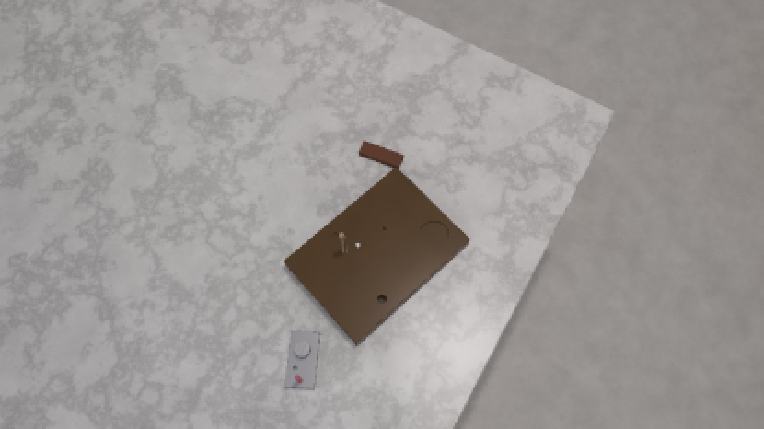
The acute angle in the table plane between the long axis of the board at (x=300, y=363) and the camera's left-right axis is 86°.
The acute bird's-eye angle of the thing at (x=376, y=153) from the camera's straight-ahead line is 64°.
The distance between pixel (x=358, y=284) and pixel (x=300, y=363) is 12.3cm.
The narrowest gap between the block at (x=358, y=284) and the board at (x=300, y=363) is 2.4cm.
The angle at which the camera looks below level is 69°.
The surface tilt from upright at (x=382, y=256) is 90°.
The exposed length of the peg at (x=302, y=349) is 1.1cm.
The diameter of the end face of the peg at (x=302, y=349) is 1.9cm.
